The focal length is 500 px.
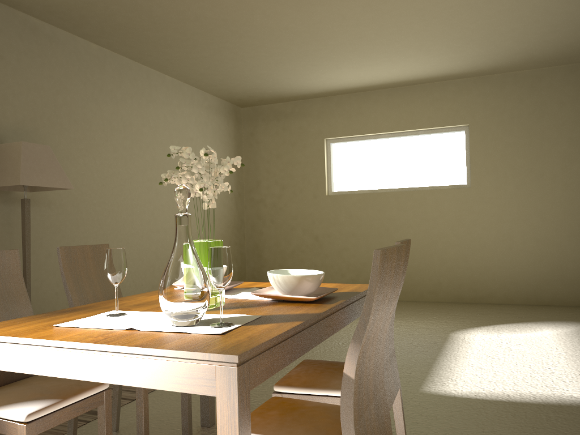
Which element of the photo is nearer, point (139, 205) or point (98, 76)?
point (98, 76)

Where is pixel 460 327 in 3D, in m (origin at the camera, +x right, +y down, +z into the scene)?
(1.75, 1.13, 5.15)

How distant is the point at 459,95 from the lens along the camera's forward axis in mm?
6719

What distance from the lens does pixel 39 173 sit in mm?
3815

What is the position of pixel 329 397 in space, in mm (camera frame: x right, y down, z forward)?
(148, 676, 1887)

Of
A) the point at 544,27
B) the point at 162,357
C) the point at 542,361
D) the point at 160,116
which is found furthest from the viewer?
the point at 160,116

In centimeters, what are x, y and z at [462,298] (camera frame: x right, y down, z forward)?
(230, 108, 669)

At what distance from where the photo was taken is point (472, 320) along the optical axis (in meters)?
5.52

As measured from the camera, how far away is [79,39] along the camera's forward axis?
4909mm

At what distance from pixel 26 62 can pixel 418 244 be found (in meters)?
5.09

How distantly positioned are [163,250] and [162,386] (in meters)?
4.93

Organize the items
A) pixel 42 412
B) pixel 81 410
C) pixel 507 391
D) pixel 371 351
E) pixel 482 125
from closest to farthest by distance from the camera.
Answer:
pixel 371 351 → pixel 42 412 → pixel 81 410 → pixel 507 391 → pixel 482 125

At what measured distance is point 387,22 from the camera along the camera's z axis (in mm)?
4766

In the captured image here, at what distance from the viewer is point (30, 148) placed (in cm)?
383

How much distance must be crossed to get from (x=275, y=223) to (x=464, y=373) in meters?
4.54

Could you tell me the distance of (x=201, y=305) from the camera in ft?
4.87

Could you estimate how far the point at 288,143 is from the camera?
7682 mm

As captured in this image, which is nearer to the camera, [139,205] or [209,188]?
[209,188]

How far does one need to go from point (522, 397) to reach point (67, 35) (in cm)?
484

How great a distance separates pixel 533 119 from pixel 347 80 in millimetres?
2409

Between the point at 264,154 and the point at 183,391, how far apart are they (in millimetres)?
6771

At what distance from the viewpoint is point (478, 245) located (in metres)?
6.62

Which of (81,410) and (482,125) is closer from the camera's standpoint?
(81,410)
